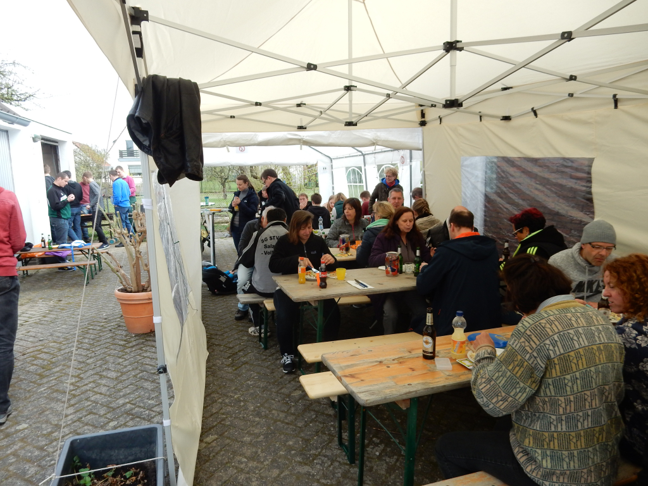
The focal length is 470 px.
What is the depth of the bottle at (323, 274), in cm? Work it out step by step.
Opposite edges: (322, 256), (322, 288)
Real size ≈ 25.3 cm
Apparent size = 288 − 256 = 32 px
Distance = focal length × real size / apparent size = 470 × 25.3 / 32 = 371.6 cm
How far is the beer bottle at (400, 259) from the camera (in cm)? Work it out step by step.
Opposite edges: (399, 244), (401, 273)
Real size ≈ 25.5 cm
Apparent size = √((401 − 399)² + (273 − 244)²) = 29 px
Distance = focal length × real size / apparent size = 470 × 25.5 / 29 = 413.3 cm
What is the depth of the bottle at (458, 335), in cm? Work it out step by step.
Opposite edges: (459, 310), (458, 359)
Real size ≈ 24.6 cm
Apparent size = √((459 − 458)² + (359 − 310)²) = 49 px
Distance = focal length × real size / apparent size = 470 × 24.6 / 49 = 236.0 cm
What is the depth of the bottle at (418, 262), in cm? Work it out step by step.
Opposite edges: (418, 247), (416, 276)
Real size ≈ 25.1 cm
Apparent size = √((418 − 416)² + (276 − 247)²) = 29 px
Distance = focal length × real size / apparent size = 470 × 25.1 / 29 = 406.8 cm
